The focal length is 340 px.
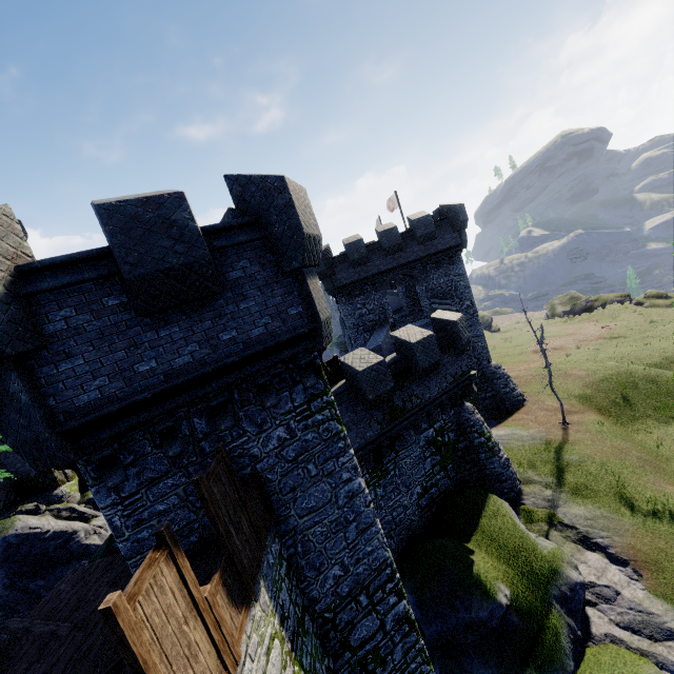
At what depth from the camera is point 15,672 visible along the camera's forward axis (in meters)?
5.20

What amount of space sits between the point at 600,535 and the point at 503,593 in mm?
5424

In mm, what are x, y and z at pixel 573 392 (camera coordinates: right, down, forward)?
(17331, 4053, 24703)

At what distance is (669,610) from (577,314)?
61.1m

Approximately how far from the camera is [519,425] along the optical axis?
22500 millimetres

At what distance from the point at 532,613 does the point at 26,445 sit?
1568 cm

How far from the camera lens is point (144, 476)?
616 cm

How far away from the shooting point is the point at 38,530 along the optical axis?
1909cm

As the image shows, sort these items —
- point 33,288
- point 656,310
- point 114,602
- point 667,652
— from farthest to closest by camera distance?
point 656,310 → point 667,652 → point 33,288 → point 114,602

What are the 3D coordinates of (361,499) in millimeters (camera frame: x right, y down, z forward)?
(618, 4062, 8414)

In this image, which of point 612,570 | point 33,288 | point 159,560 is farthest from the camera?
point 612,570

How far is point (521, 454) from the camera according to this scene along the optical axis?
19.7m

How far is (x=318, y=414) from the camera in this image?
7930 millimetres

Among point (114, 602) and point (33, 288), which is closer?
point (114, 602)

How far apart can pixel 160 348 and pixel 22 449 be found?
248 cm

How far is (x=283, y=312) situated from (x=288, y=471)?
3.53 meters

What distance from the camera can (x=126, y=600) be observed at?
10.4 feet

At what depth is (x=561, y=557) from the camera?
1299 cm

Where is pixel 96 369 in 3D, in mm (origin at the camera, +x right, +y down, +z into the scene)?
(-3913, 522, 5480)

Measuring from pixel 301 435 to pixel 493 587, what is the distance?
10613 mm

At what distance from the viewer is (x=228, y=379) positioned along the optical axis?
656 centimetres

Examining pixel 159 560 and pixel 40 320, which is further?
pixel 40 320
